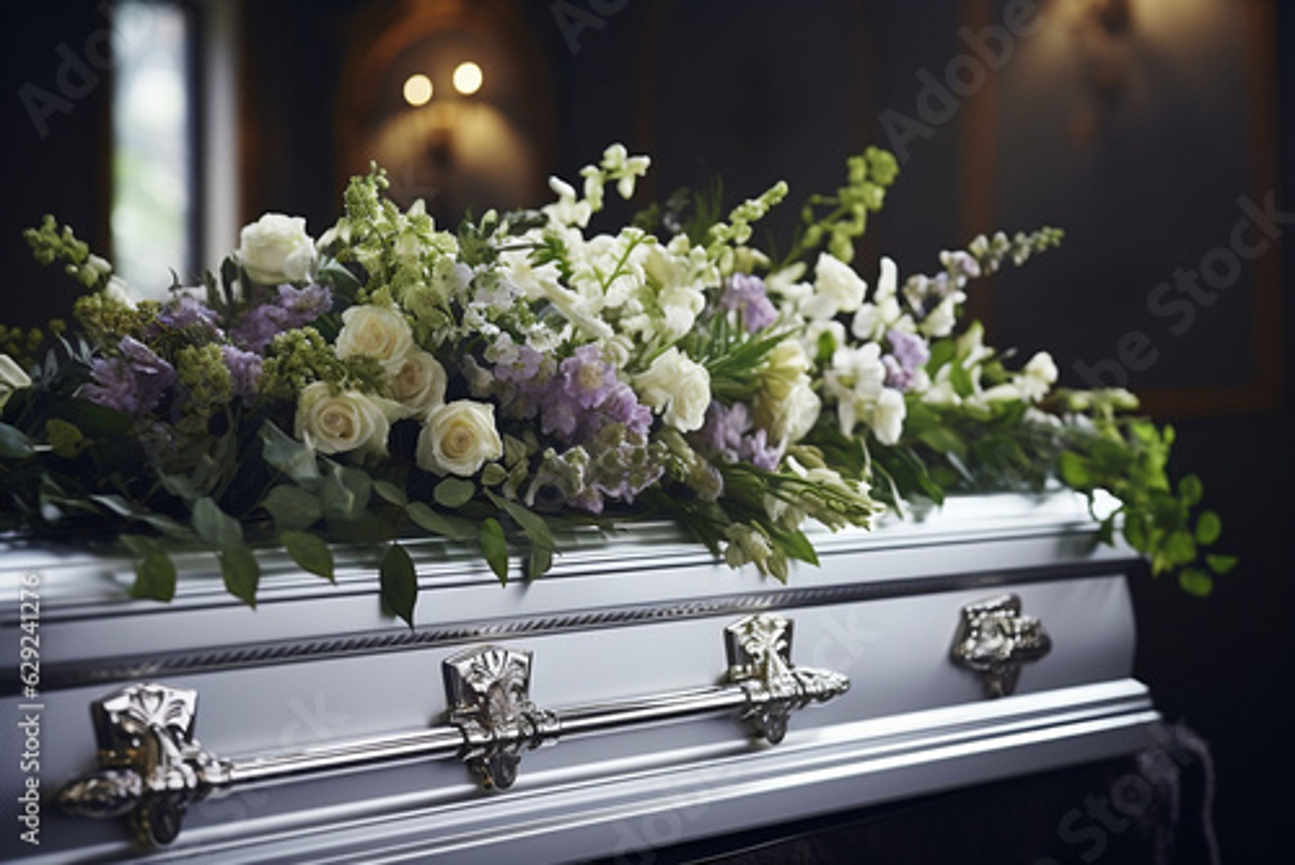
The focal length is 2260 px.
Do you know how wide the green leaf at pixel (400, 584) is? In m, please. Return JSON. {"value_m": 0.03}
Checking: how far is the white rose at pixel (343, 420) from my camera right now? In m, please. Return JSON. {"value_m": 1.75}
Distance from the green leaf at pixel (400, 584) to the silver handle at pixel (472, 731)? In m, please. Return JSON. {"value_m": 0.15}
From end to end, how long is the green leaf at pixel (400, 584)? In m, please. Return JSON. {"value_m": 0.06}
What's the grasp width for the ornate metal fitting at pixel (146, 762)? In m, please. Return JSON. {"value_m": 0.09}
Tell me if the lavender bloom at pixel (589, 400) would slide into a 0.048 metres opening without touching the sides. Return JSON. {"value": false}
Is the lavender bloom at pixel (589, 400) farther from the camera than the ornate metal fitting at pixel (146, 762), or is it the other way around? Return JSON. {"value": "lavender bloom"}
